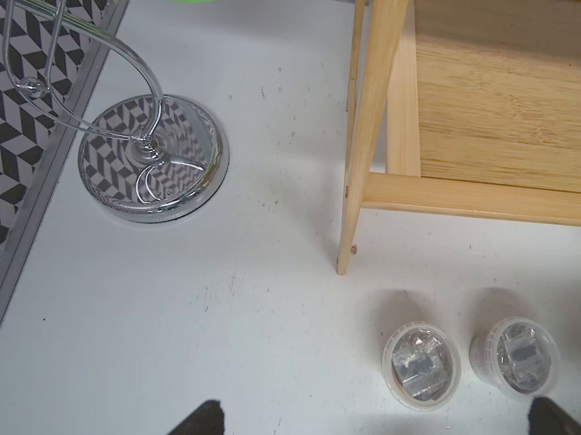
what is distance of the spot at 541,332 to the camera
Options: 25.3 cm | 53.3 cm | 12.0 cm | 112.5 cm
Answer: 25.3 cm
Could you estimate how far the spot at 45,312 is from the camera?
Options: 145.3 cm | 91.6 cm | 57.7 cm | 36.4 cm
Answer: 36.4 cm
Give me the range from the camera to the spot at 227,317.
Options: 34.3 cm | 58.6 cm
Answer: 34.3 cm
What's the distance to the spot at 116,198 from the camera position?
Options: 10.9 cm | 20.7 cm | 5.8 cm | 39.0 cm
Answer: 39.0 cm
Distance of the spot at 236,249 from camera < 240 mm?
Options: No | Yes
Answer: No
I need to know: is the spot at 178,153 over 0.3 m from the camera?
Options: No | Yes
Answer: Yes
